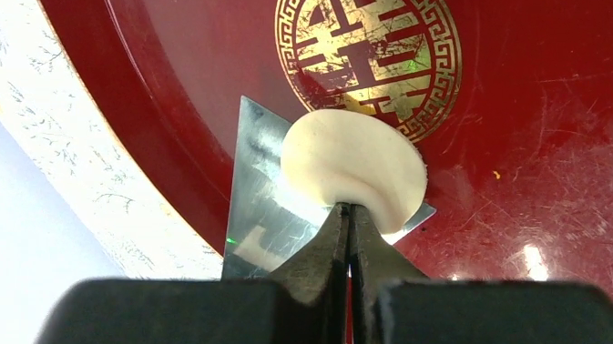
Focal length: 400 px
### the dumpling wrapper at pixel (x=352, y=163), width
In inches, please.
Approx. 1.2 in

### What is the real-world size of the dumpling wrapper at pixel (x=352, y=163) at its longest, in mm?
Approx. 55 mm

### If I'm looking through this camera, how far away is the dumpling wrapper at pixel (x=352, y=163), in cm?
Approx. 13.7 cm

